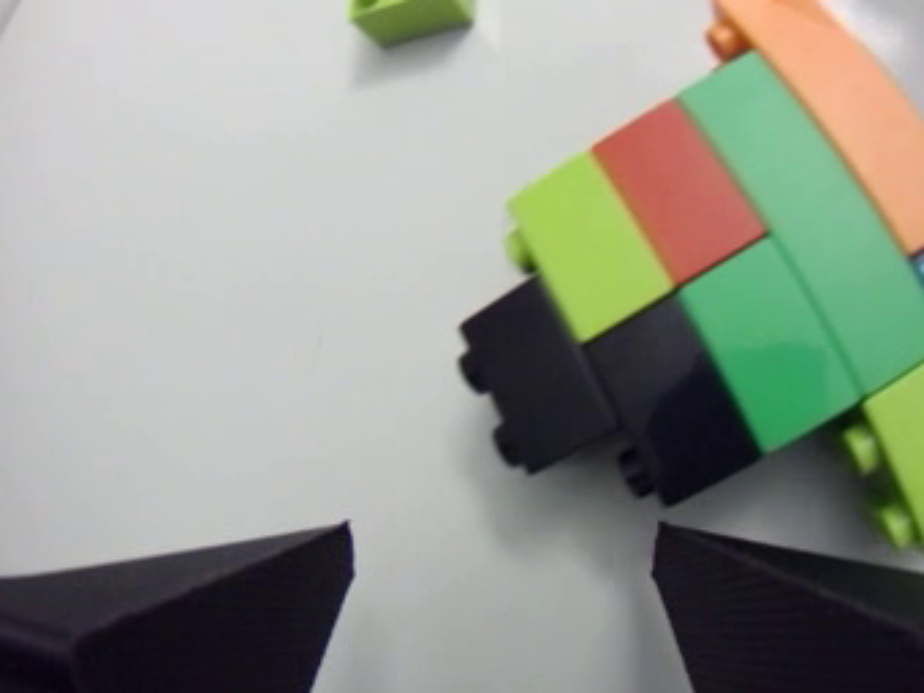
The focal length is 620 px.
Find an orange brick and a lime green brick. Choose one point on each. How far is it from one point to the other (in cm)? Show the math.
Orange brick: pixel (773, 17), depth ~ 9.4 cm
Lime green brick: pixel (577, 243), depth ~ 10.6 cm
Gap across the image ~ 5.8 cm
Depth gap = 10.6 - 9.4 = 1.2 cm
Distance = sqrt(gap across the image**2 + depth gap**2) = sqrt(5.8**2 + 1.2**2) = 5.9 cm
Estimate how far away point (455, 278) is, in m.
0.151
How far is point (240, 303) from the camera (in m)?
0.180
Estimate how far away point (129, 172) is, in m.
0.215
